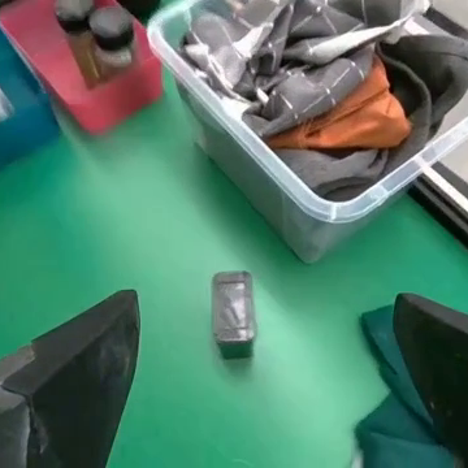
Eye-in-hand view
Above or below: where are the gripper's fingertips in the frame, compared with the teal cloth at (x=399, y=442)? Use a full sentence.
The gripper's fingertips appear above the teal cloth at (x=399, y=442) in the frame.
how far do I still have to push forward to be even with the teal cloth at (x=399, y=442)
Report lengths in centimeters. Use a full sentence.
Along the gripper's pointing direction, the teal cloth at (x=399, y=442) lies ahead of the fingertips by 16.0 cm.
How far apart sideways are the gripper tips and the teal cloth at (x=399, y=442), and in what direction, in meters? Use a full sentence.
Seen from the wrist camera, the teal cloth at (x=399, y=442) is offset from the fingertips by 0.125 m right.
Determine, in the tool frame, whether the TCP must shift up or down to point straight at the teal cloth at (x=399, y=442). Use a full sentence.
In the end effector's frame, the vertical direction toward the teal cloth at (x=399, y=442) is down.
